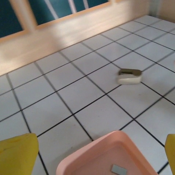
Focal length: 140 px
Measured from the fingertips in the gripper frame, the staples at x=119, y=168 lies 0.032 meters to the right, 0.163 meters down and 0.091 meters forward.
